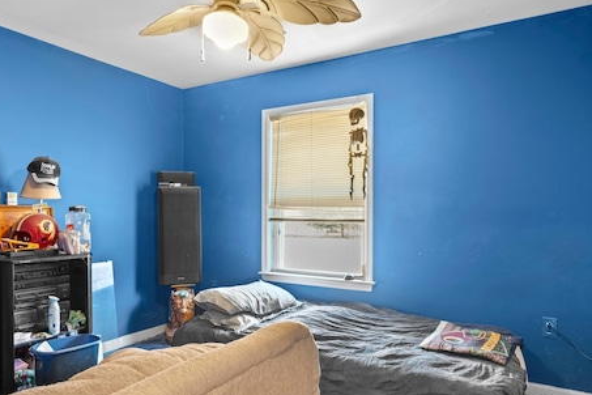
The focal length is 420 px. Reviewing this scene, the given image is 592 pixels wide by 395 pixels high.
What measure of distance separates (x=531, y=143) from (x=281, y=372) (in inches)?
99.0

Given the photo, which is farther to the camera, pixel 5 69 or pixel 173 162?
pixel 173 162

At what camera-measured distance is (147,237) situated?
13.5ft

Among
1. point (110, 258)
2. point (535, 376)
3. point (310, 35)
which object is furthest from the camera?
point (110, 258)

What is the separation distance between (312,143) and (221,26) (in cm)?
181

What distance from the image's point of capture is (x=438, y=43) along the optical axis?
10.5 feet

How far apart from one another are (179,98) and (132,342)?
2512 mm

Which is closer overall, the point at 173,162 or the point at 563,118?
the point at 563,118

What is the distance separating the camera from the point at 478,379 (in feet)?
6.48

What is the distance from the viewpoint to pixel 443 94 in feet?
10.3

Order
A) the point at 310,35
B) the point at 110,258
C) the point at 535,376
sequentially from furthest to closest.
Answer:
the point at 110,258, the point at 310,35, the point at 535,376

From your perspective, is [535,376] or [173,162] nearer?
[535,376]

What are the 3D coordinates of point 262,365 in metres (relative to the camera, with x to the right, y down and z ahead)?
(-0.08, 0.41, 1.00)

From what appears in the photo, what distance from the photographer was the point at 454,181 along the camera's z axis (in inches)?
121

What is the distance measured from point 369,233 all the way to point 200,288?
1923 mm

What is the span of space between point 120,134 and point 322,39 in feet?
6.59

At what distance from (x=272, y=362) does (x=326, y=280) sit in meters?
2.60

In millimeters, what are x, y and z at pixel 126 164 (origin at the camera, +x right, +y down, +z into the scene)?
(-1578, -303, 3929)

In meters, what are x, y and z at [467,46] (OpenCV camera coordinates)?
(1.24, -1.09, 3.07)

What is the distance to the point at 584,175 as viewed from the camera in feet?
8.68

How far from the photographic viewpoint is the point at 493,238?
2905mm

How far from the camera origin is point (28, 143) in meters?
3.20

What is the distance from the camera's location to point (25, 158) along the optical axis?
318 centimetres
